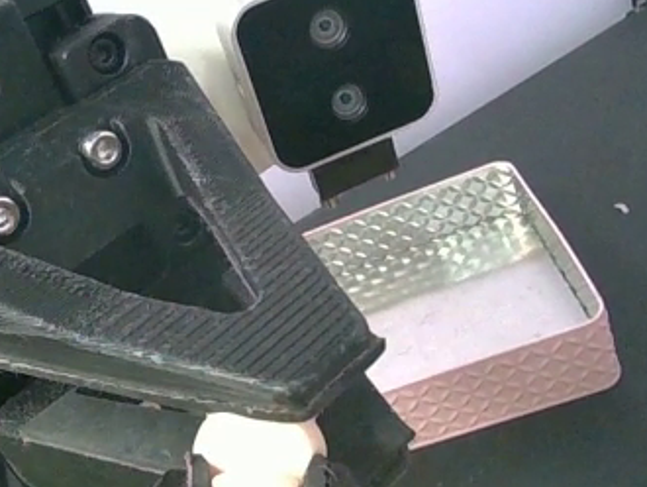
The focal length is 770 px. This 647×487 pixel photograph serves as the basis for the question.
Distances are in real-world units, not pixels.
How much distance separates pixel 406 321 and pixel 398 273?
50mm

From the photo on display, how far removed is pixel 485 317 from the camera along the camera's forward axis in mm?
496

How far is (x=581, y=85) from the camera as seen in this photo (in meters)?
0.67

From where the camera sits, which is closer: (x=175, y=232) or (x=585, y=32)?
(x=175, y=232)

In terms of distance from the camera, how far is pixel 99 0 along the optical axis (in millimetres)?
593

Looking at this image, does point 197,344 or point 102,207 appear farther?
point 102,207

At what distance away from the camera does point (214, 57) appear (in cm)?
16.7

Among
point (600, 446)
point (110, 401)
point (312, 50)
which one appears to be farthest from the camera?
point (600, 446)

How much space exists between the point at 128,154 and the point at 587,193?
0.48 metres

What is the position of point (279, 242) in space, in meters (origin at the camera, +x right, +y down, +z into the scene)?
(-0.007, 0.000, 0.113)

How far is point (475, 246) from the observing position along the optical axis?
21.84 inches

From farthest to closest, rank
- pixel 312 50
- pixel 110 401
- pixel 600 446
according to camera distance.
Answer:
pixel 600 446
pixel 312 50
pixel 110 401

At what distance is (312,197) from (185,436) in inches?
22.95

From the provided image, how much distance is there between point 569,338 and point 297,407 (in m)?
0.33

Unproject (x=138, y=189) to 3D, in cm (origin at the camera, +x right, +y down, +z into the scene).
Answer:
(-3.3, -1.0, 13.5)

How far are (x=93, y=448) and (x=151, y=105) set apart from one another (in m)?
0.06

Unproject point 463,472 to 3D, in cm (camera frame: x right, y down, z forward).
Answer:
(7.2, 12.0, 41.4)

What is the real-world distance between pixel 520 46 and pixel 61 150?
2.355ft

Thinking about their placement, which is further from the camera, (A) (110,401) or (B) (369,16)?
(B) (369,16)

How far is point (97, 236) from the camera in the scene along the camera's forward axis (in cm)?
13.1

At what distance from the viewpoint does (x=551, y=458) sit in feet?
1.32

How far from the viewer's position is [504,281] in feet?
1.69

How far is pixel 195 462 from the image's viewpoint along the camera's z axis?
3.50 inches
